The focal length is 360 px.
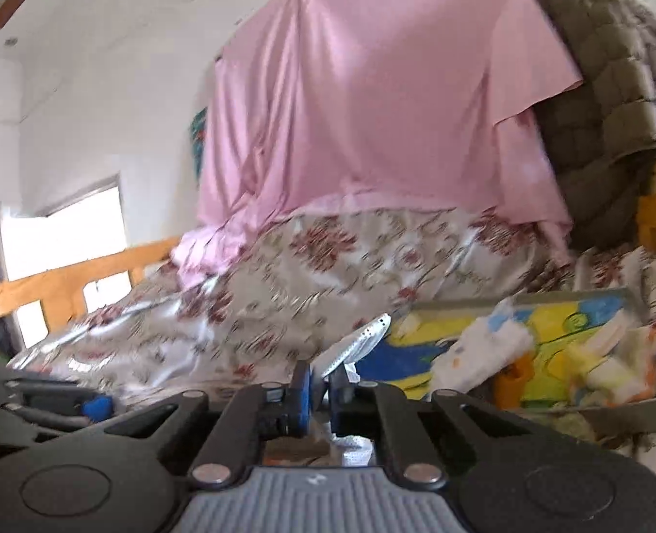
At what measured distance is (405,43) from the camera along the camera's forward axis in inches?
38.69

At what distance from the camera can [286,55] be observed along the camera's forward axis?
109.4 cm

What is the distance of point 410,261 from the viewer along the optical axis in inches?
25.20

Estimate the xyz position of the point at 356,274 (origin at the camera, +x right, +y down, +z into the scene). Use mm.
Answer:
(53, 15, 655)

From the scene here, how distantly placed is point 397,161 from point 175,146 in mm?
928

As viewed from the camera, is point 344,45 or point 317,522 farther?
point 344,45

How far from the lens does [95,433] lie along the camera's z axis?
5.8cm

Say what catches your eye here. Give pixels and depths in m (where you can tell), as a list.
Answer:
- grey tray (624, 404)
- grey face mask (352, 343): 0.137 m

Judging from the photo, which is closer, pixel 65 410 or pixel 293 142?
pixel 65 410

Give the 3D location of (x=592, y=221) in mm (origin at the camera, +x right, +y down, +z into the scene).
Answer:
(524, -95, 569)

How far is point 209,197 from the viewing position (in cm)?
122.6

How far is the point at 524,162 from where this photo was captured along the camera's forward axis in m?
0.656

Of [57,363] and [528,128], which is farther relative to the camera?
[528,128]

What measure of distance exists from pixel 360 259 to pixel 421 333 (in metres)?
0.218

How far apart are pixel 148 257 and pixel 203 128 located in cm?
67.8

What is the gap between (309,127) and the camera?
3.603ft

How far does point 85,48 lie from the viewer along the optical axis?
1.437 m

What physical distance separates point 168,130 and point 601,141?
1.509 metres
